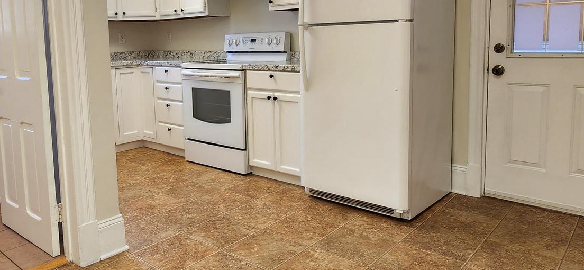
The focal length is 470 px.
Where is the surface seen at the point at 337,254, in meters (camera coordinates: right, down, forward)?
(0.21, 0.57, 2.33)

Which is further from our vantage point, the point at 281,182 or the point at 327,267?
the point at 281,182

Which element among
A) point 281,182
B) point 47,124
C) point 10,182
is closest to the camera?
point 47,124

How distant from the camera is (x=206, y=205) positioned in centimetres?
298

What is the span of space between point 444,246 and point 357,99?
2.93 feet

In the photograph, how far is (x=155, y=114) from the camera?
431cm

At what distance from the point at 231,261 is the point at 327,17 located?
147 centimetres

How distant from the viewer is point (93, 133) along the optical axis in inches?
82.0

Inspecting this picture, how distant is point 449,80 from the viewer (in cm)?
305

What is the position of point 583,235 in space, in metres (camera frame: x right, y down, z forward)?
(1.49, 0.51, 2.60)

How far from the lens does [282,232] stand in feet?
8.50

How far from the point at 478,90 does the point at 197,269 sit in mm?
2022

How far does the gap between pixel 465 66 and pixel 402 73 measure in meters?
0.73

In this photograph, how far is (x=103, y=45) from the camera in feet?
6.77

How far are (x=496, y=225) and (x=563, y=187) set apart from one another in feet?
1.70

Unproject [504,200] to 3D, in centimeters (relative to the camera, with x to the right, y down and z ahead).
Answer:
(131, 40, 309)

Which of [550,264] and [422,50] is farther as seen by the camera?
[422,50]

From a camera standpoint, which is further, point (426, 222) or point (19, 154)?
point (426, 222)

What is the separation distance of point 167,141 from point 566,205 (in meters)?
3.08

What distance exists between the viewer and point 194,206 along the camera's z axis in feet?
9.73

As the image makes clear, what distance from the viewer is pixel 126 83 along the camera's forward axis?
4.34 metres

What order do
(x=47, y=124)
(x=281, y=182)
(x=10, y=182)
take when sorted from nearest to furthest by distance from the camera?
(x=47, y=124)
(x=10, y=182)
(x=281, y=182)

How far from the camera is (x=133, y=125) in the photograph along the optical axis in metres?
4.42
